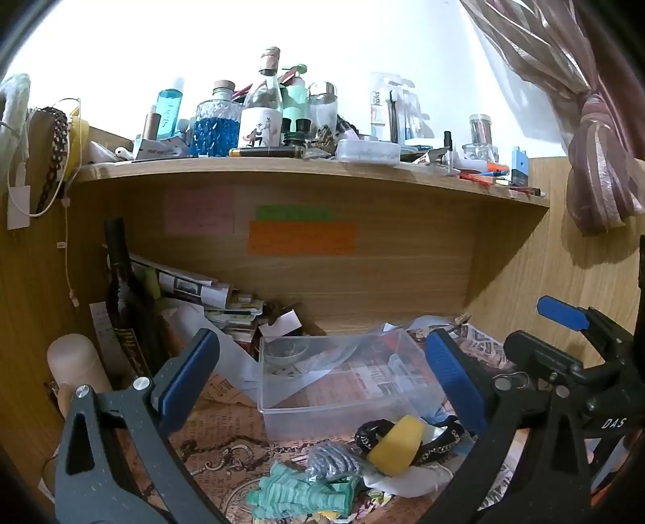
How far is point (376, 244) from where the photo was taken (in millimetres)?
497

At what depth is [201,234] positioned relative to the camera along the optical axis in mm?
436

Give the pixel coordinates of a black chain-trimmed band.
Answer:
(437, 441)

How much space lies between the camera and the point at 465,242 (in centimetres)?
53.0

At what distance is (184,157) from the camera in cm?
22.9

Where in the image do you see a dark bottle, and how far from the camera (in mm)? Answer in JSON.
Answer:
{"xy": [123, 290], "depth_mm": 227}

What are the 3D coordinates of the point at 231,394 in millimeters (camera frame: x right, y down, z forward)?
(-130, 190, 299)

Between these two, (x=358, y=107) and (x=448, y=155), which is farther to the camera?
(x=358, y=107)

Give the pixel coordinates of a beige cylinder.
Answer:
(75, 363)

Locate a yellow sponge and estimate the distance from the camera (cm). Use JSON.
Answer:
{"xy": [397, 443], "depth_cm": 17.8}

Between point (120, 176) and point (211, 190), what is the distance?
0.737 ft

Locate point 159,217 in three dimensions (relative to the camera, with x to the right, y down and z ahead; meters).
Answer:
(-0.324, -0.086, 0.411)

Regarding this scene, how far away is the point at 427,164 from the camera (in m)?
0.26

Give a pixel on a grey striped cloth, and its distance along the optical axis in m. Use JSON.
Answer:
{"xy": [333, 464], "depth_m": 0.186}

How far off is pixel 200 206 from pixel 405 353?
0.47 meters

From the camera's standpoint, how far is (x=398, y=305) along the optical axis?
53.9 centimetres

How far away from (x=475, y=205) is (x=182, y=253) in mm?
664

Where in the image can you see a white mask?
[407, 480]

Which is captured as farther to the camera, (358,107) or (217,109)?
(358,107)

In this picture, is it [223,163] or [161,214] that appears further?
[161,214]

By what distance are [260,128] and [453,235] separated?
47.4 cm

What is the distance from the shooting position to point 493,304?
1.515 feet

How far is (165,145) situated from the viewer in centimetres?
24.1
